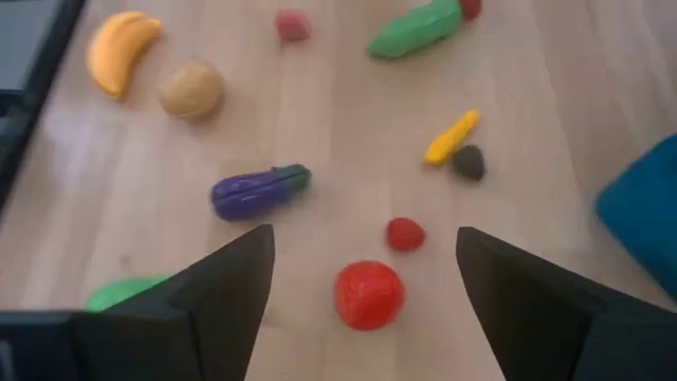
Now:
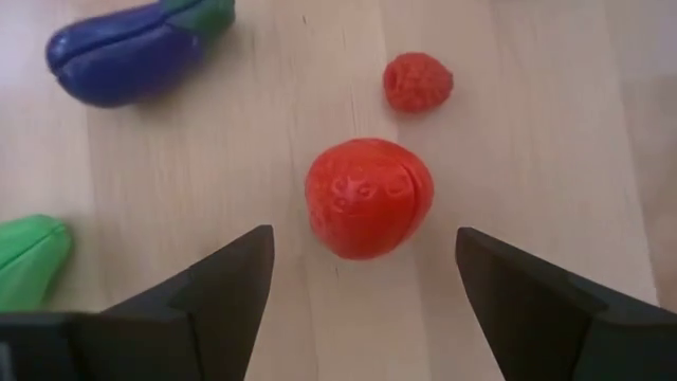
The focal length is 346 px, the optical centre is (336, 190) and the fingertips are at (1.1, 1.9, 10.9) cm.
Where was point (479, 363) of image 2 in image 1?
out of view
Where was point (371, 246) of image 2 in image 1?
[368, 320]
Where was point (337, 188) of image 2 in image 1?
[354, 286]
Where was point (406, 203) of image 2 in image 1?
[389, 298]
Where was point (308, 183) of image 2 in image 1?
[337, 281]
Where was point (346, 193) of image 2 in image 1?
[358, 289]
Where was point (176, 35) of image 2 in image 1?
[277, 189]
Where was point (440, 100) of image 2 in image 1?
[416, 245]
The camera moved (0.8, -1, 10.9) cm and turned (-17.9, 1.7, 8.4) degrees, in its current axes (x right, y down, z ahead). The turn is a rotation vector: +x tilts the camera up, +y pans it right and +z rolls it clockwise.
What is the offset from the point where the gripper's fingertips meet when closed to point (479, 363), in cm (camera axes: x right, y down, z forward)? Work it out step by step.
Match in image 1: out of view, so can't triangulate
Estimated depth: about 14.5 cm
Right of the camera = (x - centre x) * depth / focal length = (479 - 336) * 14.5 / 346 = 6.0 cm
Down from the camera = (y - centre y) * depth / focal length = (363 - 190) * 14.5 / 346 = 7.2 cm
Offset = (right, down, depth) - fingertips = (6.0, 7.2, 14.5) - (1.1, 1.9, 10.9) = (4.9, 5.3, 3.6) cm
If I closed now, would that point be between the fingertips? no
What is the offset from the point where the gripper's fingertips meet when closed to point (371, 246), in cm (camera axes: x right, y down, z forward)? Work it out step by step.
Match in image 1: (368, 320)
Lens distortion: small
Corrected for the turn = (368, 320) rotated by (17.9, -1.7, -8.4) degrees = (366, 202)
Shift in y = 202 - 246 = -44 px
Pixels from centre = 202 - 190 = 12 px
Depth = (focal length * move down - pixels from centre * move ahead) / shift = (346 * (-1) - 12 * 10.9) / (-44) = (-346 - 130.8) / (-44) = -476.8 / (-44) = 10.8 cm
Right of the camera = (x - centre x) * depth / focal length = (371 - 336) * 10.8 / 346 = 1.1 cm
Down from the camera = (y - centre y) * depth / focal length = (246 - 190) * 10.8 / 346 = 1.7 cm
Offset = (right, down, depth) - fingertips = (1.1, 1.7, 10.8) - (1.1, 1.9, 10.9) = (0.0, -0.2, -0.1) cm
If I closed now, would that point be between the fingertips? yes
